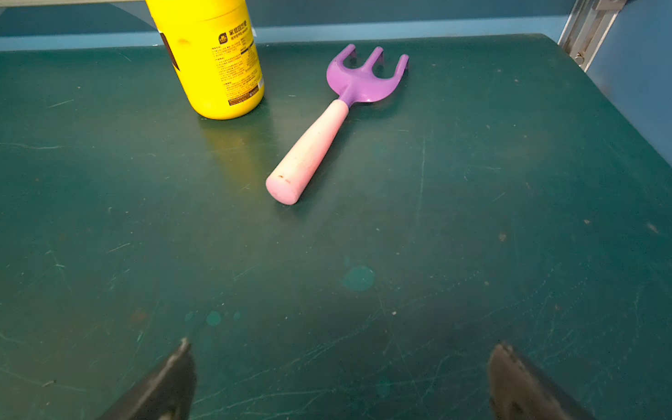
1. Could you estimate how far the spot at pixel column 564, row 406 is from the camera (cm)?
7.1 centimetres
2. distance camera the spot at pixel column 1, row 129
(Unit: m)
0.304 metres
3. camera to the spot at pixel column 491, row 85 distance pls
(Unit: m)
0.321 metres
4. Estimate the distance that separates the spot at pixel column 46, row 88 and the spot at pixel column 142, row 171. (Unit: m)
0.226 metres
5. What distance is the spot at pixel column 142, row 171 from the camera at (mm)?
256 millimetres
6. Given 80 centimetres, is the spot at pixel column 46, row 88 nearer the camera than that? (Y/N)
Y
